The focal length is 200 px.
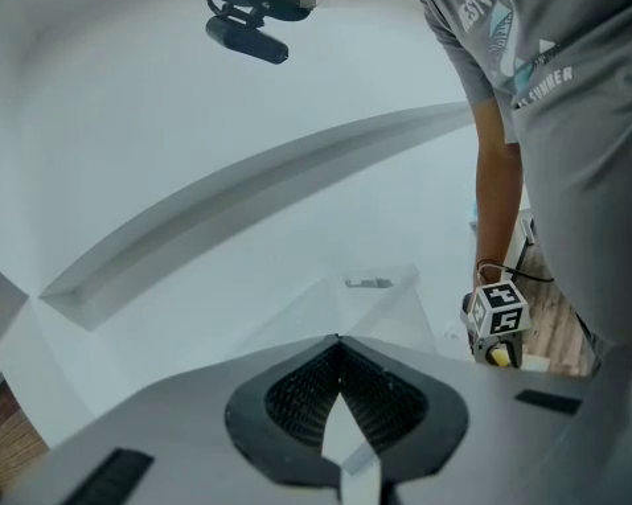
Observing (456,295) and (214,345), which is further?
(456,295)

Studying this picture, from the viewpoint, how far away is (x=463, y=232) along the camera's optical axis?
943 mm

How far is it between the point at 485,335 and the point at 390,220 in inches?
24.53

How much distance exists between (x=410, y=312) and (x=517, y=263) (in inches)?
65.15

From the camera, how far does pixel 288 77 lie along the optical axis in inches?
20.83

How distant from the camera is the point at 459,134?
1.023 meters

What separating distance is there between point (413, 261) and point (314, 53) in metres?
0.967

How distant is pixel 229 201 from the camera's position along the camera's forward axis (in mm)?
640

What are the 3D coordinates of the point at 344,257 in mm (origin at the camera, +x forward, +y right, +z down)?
(741, 106, 18)

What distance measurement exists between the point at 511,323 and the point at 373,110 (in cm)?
78.8

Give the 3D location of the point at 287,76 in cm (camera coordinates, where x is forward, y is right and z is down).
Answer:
(52.8, -11.2, -58.7)

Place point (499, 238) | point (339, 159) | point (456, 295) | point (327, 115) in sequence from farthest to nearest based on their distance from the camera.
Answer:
point (456, 295)
point (339, 159)
point (327, 115)
point (499, 238)

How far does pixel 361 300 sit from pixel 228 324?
1.421ft

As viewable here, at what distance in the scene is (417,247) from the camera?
834 mm

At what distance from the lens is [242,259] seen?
647 millimetres

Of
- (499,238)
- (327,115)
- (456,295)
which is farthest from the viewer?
(456,295)

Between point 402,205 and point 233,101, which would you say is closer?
point 233,101

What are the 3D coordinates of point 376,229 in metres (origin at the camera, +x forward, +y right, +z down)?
(0.783, 0.245, -0.093)

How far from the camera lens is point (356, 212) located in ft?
2.504

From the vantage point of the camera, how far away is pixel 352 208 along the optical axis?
759 millimetres

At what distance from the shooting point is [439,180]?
3.002 ft

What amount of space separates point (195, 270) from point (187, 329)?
195mm
